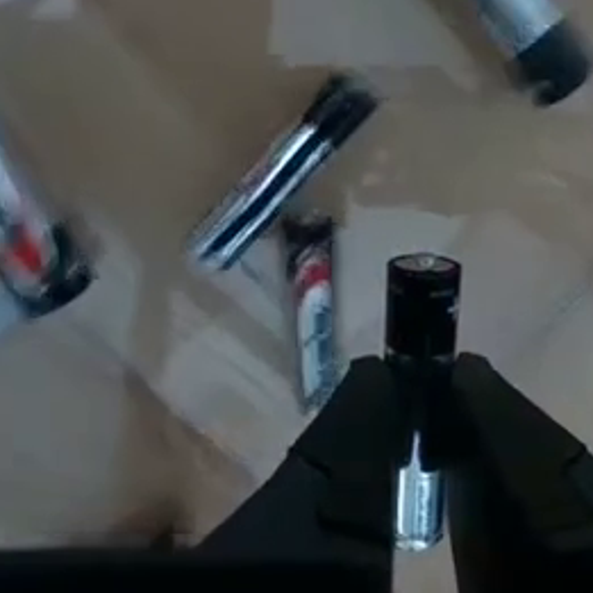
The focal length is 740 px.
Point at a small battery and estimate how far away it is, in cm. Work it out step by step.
Position in the image: (344, 103)
Edge pixels: (200, 260), (361, 84)
Apparent span = sqrt((361 - 200)^2 + (260 - 84)^2) = 239 px
Real span ≈ 4.6 cm
Depth = focal length * real span / apparent span = 740 * 4.6 / 239 = 14.2 cm
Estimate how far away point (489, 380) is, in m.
0.09
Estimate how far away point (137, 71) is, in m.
0.14
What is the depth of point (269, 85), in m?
0.14
